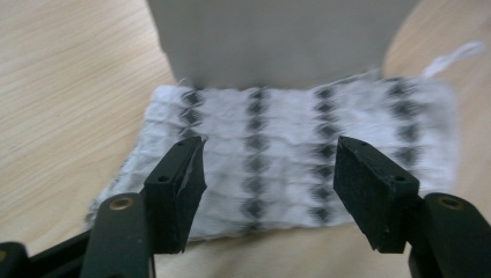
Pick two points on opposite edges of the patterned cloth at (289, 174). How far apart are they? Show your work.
Real size: about 7.4 cm
Edges: (277, 88), (297, 225)
Size in the image = sqrt((297 - 277)^2 + (225 - 88)^2) = 138 px
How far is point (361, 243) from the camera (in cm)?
12.5
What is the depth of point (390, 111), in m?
0.15
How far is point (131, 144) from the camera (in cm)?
15.2
